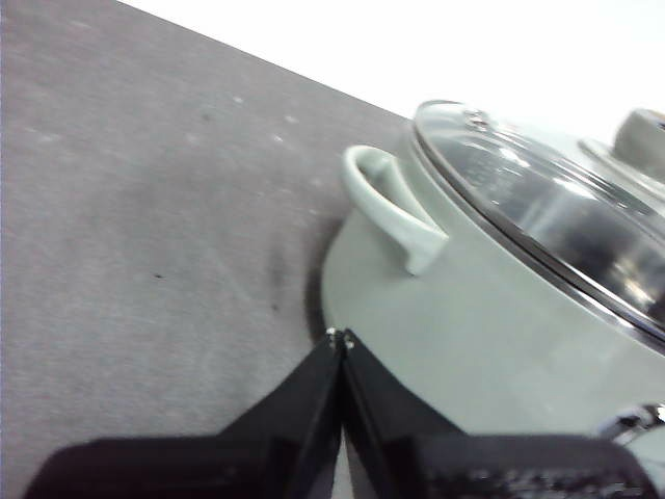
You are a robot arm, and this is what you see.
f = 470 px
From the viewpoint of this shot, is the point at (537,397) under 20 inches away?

yes

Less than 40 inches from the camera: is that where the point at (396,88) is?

yes

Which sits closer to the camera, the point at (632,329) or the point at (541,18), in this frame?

the point at (632,329)

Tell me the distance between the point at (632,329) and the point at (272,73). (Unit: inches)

24.8 inches

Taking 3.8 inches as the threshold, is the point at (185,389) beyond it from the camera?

yes

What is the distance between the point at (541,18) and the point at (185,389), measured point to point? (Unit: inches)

30.0 inches

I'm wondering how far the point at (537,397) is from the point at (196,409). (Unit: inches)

6.1 inches

